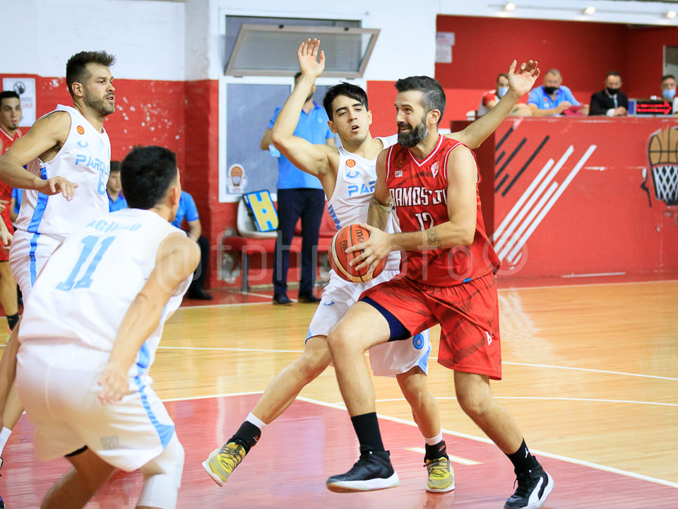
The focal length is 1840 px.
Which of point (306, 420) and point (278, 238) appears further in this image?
point (278, 238)

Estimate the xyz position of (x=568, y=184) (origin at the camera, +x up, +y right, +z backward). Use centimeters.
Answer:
(86, 283, -2278)

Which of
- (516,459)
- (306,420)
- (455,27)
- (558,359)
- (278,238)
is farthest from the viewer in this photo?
(455,27)

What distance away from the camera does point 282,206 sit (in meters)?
18.7

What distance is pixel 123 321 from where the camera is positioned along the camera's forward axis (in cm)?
526

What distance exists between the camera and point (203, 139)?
20223 mm

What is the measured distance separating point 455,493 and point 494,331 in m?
0.72

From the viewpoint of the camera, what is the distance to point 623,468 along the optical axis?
8384 millimetres

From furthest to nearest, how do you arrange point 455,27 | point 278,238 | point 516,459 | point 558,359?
point 455,27 > point 278,238 > point 558,359 > point 516,459

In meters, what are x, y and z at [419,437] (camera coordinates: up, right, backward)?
(-0.94, 0.42, -9.45)

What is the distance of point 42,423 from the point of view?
218 inches

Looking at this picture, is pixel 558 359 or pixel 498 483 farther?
pixel 558 359

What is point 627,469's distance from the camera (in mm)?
8363

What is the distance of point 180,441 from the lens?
9.26 m

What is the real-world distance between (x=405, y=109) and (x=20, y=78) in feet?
37.3

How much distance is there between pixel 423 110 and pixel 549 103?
58.4 feet

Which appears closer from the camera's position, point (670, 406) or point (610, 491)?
point (610, 491)

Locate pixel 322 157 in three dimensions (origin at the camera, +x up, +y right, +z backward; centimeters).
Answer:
(45, -8, -854)

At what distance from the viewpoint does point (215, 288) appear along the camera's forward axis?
813 inches

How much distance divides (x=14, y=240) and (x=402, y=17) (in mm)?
13677

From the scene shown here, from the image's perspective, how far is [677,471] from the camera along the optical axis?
8321mm

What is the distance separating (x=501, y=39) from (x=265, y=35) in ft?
44.9

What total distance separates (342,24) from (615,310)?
521 centimetres
